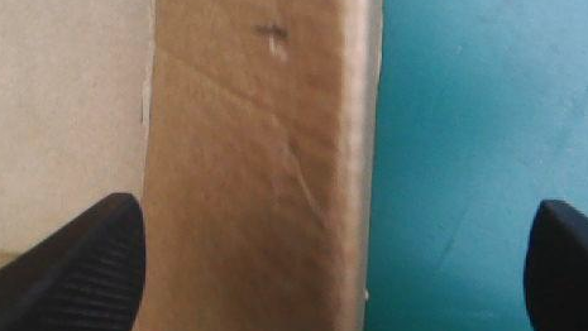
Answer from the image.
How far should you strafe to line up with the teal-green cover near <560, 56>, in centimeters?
Right by 7.0 centimeters.
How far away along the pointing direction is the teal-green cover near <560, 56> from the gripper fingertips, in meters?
Around 0.081 meters.
